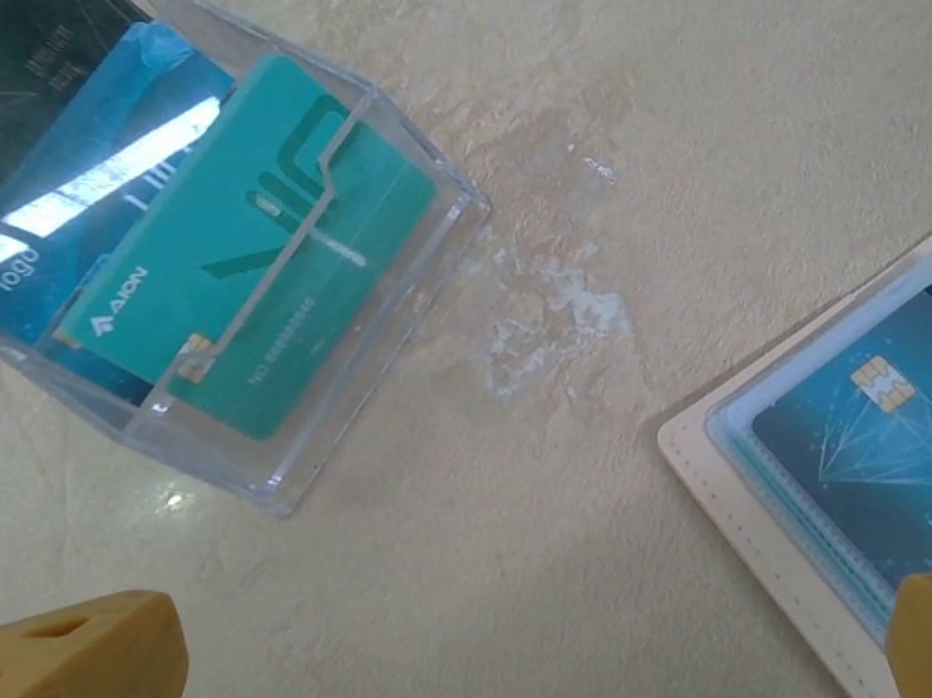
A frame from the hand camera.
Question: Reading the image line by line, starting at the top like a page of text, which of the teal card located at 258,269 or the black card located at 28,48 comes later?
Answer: the teal card

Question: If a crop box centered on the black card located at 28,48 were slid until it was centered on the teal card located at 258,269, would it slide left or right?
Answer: right

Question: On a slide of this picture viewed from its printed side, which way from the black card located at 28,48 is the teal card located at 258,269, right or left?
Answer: right

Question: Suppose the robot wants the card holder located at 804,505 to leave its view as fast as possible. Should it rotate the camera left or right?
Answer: left

